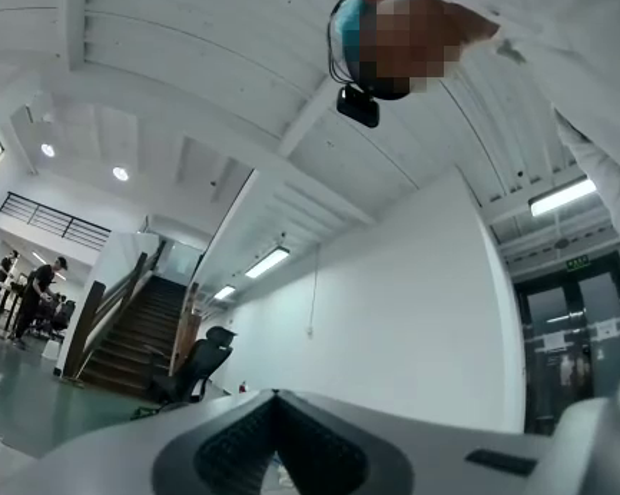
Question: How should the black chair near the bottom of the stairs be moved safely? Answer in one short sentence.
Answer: Hold it firmly by the backrest and roll it slowly, keeping it clear of the steps.

Question: Give an estimate of the distance between pixel (155, 203) and pixel (373, 160). I need it in cm. A rough figure will do. Say it as you would aloud.
Answer: Six hundred ninety-three centimetres.

Question: Estimate depth: pixel (373, 160). I need it in cm. A rough figure will do. Say it as you would aloud.
Answer: One hundred ninety-four centimetres.

Question: Please tell me the depth of pixel (162, 123) as seen from the camera. I need it in cm. A rough figure will do. Say it as you would aloud.
Answer: One hundred forty-one centimetres.

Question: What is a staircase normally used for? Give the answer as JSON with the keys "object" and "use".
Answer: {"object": "staircase", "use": "walking up or down between floors"}

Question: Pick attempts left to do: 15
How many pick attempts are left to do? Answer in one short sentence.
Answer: There are 15 pick attempts left to do.

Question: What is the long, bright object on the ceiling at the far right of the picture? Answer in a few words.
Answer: A ceiling light

Question: Please tell me the depth of the office chair seen at (196, 364) as seen from the camera. I need it in cm. A rough figure will do. Say it as you would aloud.
Answer: One hundred forty-one centimetres.

